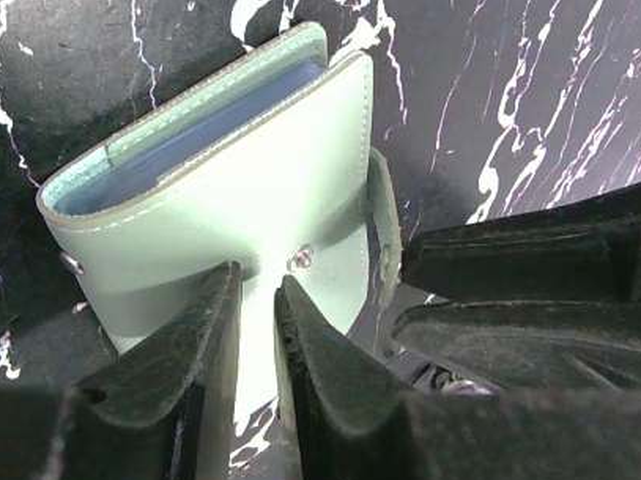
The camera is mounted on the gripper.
Query: Give me the depth of point [281, 194]. No need to be exact.
Result: 14cm
Query: How far back from the lens is point [226, 40]? No need to be exact.
Result: 13cm
Query: Estimate the camera's range to point [219, 348]. No need to be exact.
Result: 10cm
Query: Which is nearest the camera out of point [90, 22] and point [424, 22]?
Result: point [90, 22]
Query: If I'm looking through this camera, how far away is point [213, 246]? No need to be exact.
Result: 13cm
